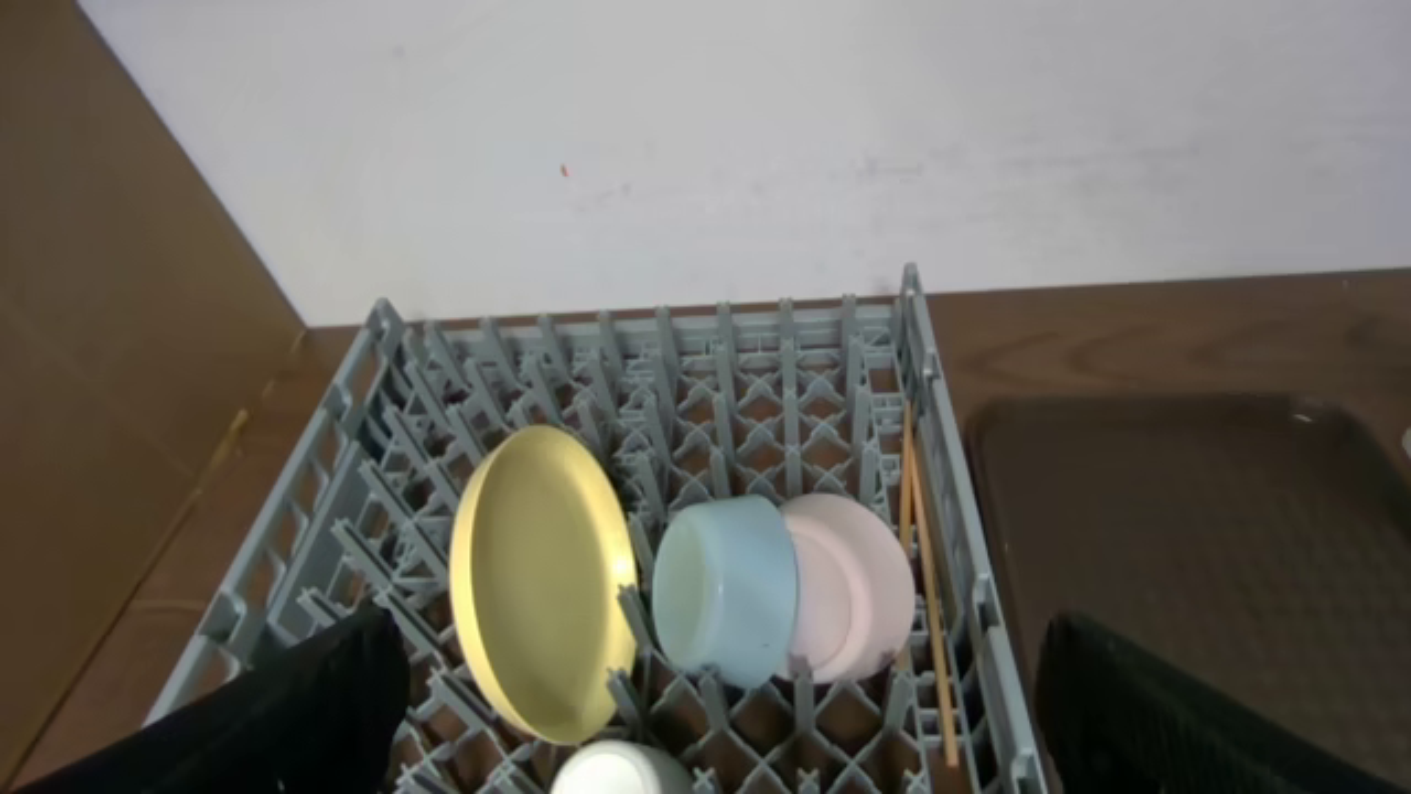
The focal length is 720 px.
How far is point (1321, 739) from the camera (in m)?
0.419
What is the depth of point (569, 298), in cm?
76.2
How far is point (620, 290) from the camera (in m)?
0.748
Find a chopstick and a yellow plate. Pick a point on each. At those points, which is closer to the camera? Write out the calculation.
Chopstick: pixel (909, 444), depth ≈ 57.3 cm
Yellow plate: pixel (541, 548), depth ≈ 44.6 cm
Depths: 44.6 < 57.3
Closer to the camera: yellow plate
